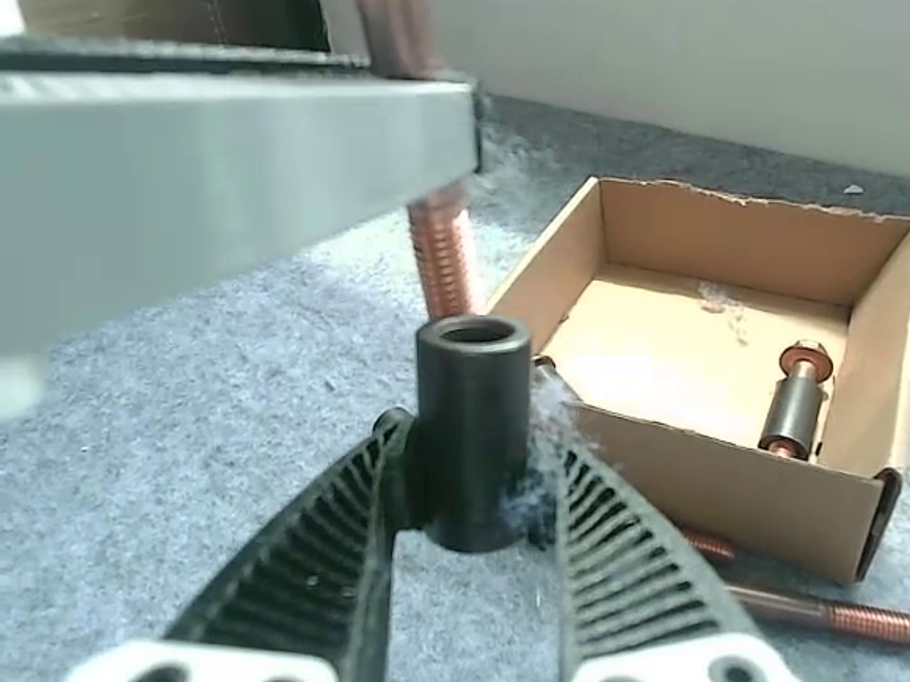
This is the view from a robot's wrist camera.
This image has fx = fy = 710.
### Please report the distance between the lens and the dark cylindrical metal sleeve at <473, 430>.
around 10.6 centimeters

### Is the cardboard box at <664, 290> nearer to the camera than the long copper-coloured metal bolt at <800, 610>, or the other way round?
the long copper-coloured metal bolt

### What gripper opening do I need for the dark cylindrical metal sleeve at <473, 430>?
around 1.8 centimeters

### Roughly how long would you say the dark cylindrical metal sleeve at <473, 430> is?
around 3.7 centimeters

